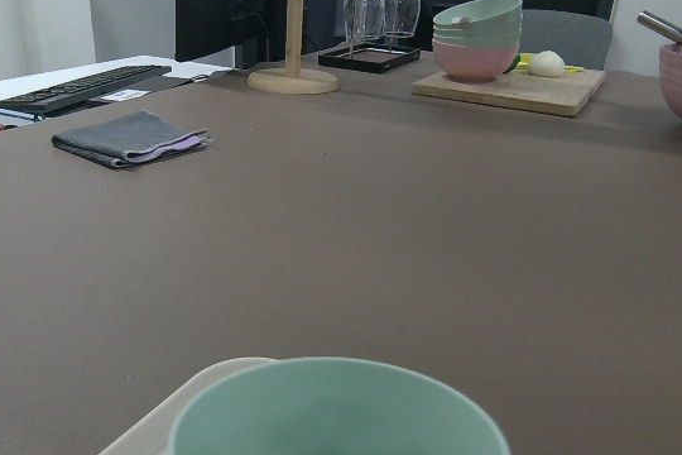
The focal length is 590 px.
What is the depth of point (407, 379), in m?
0.19
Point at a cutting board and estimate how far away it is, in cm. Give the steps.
Position in the image: (563, 95)
Endpoints: (413, 93), (592, 93)
Apparent size = 592 - 413 = 179 px
Actual size ≈ 26.2 cm
Depth = focal length * actual size / apparent size = 590 * 26.2 / 179 = 86.4 cm
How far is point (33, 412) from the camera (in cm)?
26.9
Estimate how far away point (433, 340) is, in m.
0.33
